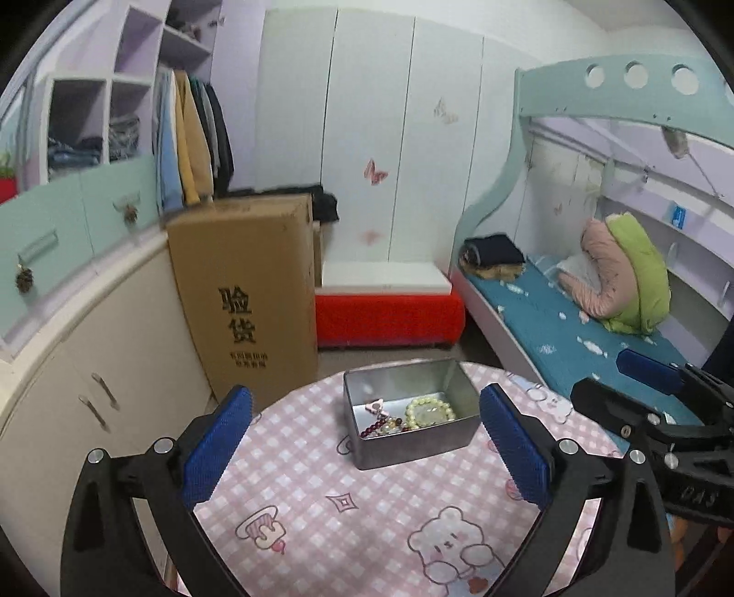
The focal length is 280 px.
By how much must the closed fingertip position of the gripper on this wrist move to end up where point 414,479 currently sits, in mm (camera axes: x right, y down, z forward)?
(50, 154, 139)

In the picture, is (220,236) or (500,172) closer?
(220,236)

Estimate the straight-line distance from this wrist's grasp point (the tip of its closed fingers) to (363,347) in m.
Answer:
1.431

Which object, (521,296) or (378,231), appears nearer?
(521,296)

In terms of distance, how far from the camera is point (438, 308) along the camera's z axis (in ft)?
4.565

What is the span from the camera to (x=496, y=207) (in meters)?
1.476

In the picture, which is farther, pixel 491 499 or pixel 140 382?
pixel 140 382

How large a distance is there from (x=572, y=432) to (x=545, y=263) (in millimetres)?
1585

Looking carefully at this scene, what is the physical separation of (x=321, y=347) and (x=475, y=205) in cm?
119.0

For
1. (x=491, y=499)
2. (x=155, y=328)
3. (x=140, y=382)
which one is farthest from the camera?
(x=155, y=328)

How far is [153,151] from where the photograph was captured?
664 mm

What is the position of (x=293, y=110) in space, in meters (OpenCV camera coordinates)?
(-0.376, -0.989, 1.137)

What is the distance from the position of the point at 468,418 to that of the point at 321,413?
7.22 inches

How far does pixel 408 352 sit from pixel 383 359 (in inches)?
6.21

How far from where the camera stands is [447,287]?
1393mm

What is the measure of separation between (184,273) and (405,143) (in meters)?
1.202

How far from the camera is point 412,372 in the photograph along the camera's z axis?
343mm

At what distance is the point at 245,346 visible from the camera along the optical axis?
37.35 inches

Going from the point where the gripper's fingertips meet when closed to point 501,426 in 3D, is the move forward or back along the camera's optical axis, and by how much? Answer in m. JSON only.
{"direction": "back", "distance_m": 0.039}

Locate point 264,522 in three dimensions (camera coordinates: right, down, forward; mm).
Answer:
(-104, 215, 211)

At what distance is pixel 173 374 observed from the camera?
30.90 inches

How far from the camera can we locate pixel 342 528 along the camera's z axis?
21.7 centimetres

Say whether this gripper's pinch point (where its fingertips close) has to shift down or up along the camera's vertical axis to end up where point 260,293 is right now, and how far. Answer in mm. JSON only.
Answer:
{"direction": "up", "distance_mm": 81}

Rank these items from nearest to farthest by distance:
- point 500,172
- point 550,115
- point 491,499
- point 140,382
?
point 491,499 → point 140,382 → point 550,115 → point 500,172

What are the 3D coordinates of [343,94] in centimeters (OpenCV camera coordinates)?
(-12.5, -106.4, 112.4)

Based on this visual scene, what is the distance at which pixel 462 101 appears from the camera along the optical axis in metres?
1.167

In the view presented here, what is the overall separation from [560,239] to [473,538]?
2020 millimetres
